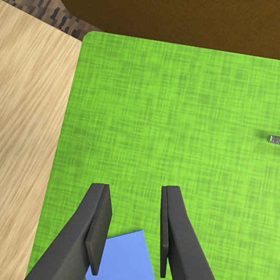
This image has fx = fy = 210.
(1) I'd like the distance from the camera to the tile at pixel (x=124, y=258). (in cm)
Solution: 20.7 centimeters.
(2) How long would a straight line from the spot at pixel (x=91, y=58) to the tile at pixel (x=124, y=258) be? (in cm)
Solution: 21.4 centimeters.
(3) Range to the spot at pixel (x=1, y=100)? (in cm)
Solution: 24.6 centimeters.
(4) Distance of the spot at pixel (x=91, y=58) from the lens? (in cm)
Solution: 23.5 centimeters.
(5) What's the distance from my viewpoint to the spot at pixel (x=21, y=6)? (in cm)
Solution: 111.3 centimeters.
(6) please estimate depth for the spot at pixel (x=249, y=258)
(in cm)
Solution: 19.3 centimeters.
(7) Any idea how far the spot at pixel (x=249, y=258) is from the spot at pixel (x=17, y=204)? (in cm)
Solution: 24.4 centimeters.
